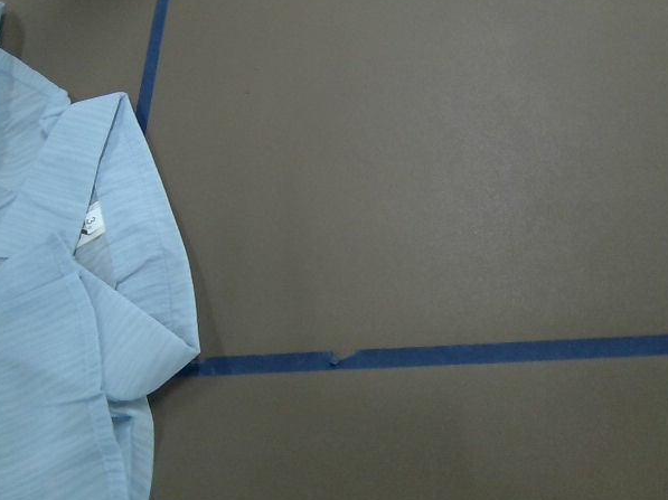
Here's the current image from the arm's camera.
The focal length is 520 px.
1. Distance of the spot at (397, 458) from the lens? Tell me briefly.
Estimated at 23.9 centimeters.
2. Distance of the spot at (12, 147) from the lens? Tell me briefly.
Estimated at 35.6 centimeters.
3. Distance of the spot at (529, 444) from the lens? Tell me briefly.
Estimated at 23.5 centimeters.
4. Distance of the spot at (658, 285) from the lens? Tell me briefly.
Estimated at 26.1 centimeters.
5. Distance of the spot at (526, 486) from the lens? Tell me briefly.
Estimated at 22.8 centimeters.
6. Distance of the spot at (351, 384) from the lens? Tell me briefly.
Estimated at 25.6 centimeters.
